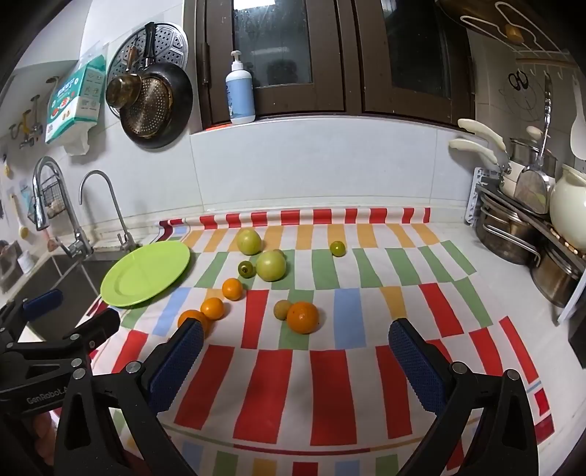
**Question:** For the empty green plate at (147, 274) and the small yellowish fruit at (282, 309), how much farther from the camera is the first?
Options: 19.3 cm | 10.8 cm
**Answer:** 10.8 cm

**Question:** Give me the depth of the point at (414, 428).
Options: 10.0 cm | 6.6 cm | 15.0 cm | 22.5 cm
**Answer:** 15.0 cm

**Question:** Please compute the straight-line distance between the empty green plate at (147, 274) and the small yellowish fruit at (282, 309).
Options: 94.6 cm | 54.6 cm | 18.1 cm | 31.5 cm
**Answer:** 31.5 cm

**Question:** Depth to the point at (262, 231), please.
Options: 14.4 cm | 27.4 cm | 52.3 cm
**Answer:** 52.3 cm

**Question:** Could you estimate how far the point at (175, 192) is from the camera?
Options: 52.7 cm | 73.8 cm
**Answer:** 52.7 cm

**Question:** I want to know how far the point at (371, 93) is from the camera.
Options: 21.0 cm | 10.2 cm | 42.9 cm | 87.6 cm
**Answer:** 42.9 cm

